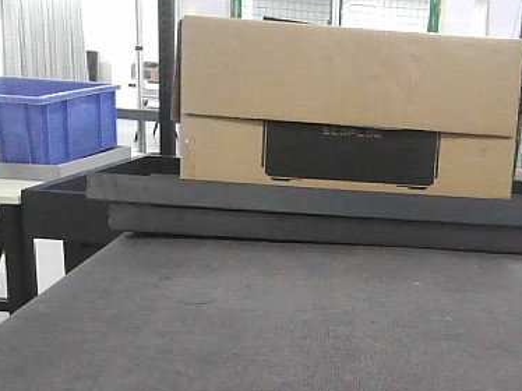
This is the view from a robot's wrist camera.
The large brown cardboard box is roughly twenty-one centimetres across.
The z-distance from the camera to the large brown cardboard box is ninety-one centimetres.
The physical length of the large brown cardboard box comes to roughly forty-five centimetres.
